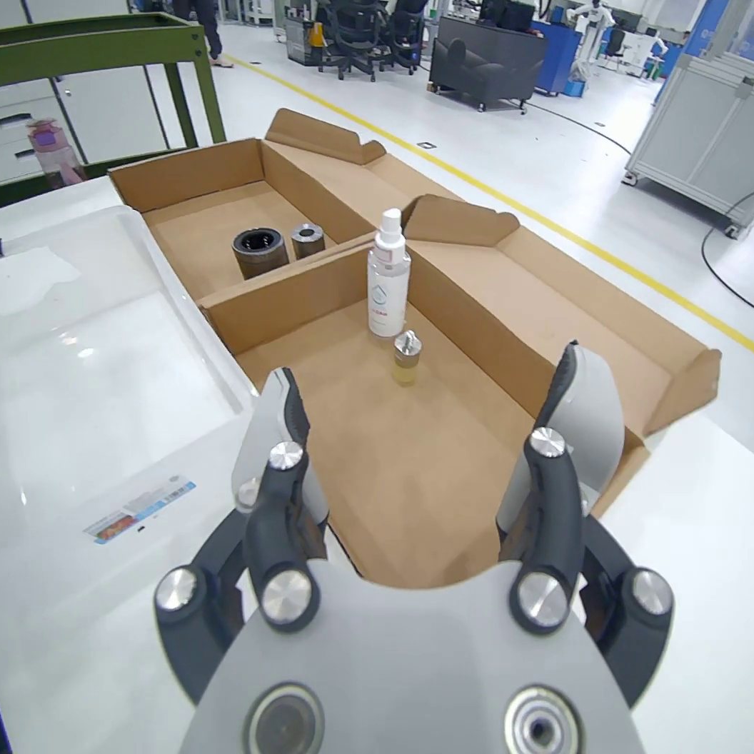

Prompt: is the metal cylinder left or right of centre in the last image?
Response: left

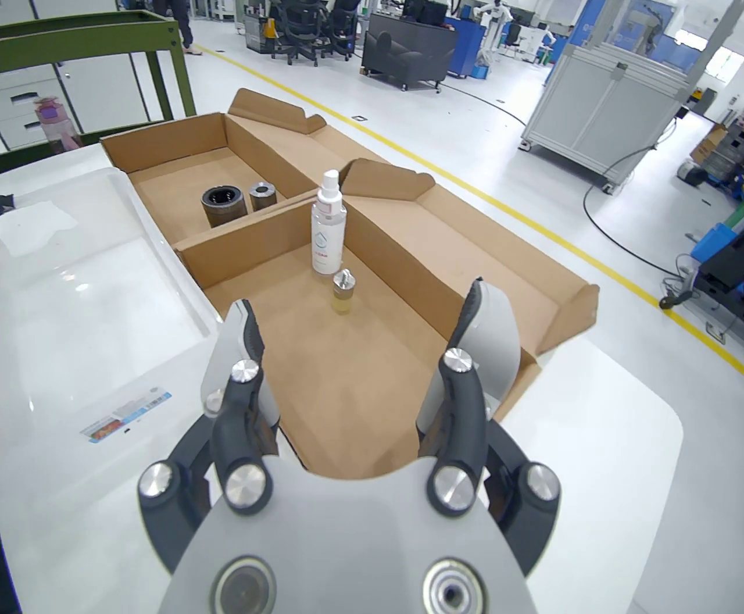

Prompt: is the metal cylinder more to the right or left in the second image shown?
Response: left

